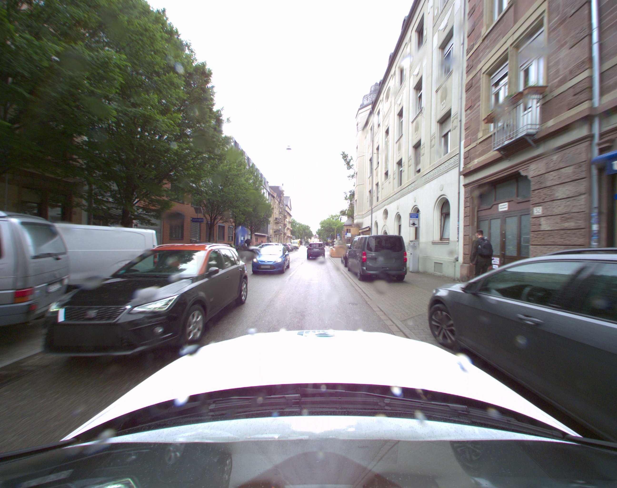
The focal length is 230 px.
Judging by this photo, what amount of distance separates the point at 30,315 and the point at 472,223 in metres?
11.3

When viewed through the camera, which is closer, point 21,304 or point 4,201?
point 21,304

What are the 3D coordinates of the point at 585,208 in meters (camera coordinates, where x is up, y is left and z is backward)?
(0.71, -5.73, -4.85)

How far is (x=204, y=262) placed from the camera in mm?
4793

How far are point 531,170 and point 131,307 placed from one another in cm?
895

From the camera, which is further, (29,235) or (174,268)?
(174,268)

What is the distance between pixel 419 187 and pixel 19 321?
1479cm

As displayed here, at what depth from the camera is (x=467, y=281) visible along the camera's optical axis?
2802 millimetres

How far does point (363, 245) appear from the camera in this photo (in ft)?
30.1

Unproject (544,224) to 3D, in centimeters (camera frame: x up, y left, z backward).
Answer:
(44, -570, -569)

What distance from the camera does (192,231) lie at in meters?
26.6

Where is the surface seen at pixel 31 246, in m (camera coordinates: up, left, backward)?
(-0.05, 4.07, -3.33)

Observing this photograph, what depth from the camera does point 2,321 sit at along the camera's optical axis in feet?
10.5

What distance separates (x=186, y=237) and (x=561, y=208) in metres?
27.8

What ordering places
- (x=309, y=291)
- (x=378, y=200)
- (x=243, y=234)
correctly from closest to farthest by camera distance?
1. (x=309, y=291)
2. (x=378, y=200)
3. (x=243, y=234)

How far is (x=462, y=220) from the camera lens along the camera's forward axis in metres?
8.93

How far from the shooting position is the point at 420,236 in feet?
41.9

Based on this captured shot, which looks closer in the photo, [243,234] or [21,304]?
[21,304]

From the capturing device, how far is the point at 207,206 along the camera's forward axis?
23.6 meters

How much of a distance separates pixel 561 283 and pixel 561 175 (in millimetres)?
5361

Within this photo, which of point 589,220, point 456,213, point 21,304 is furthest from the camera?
point 456,213

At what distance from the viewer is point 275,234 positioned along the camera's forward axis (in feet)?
250

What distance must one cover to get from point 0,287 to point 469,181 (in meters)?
11.7
